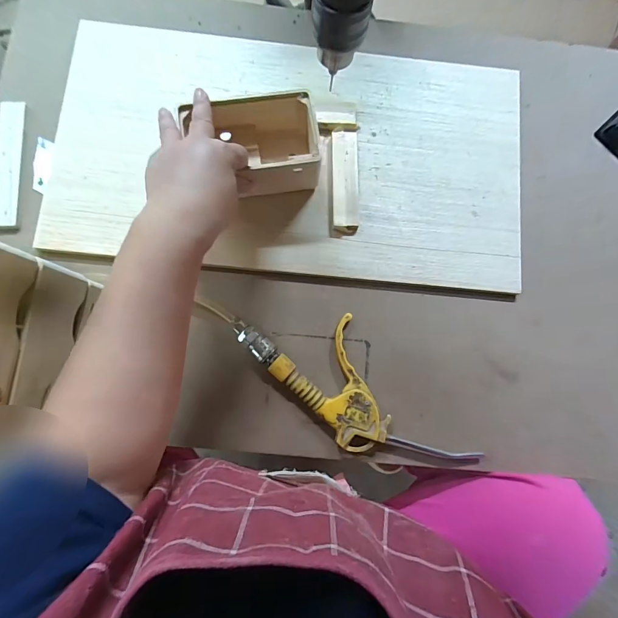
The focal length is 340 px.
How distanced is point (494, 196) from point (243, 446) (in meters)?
0.366

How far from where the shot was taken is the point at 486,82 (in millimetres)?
389

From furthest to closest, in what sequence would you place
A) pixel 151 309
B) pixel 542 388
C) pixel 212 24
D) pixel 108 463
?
pixel 212 24 → pixel 542 388 → pixel 151 309 → pixel 108 463

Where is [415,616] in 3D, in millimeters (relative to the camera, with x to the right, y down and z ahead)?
(46, 133, 149)

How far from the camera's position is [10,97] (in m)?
0.356

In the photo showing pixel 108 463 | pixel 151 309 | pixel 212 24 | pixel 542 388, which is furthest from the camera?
pixel 212 24

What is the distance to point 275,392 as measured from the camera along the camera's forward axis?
0.341 m

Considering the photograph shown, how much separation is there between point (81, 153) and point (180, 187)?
20.7 centimetres

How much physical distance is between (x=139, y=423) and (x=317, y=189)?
273mm

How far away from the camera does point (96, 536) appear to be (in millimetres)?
167

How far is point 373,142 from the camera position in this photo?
0.374 m

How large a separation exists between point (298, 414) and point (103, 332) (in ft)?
0.639

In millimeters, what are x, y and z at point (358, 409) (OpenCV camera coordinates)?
(47, 95, 323)

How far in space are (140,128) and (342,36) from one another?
23.5 cm

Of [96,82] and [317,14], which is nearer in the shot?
[317,14]

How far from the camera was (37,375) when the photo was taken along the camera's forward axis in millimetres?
239

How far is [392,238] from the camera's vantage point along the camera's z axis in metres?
0.358

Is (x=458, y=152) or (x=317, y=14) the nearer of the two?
(x=317, y=14)

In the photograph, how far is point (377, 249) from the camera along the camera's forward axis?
354 mm

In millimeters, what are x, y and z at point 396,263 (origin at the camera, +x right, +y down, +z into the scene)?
(90, -47, 354)

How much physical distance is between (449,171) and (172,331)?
0.327 m

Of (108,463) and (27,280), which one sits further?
(27,280)

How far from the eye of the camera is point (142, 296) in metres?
0.218
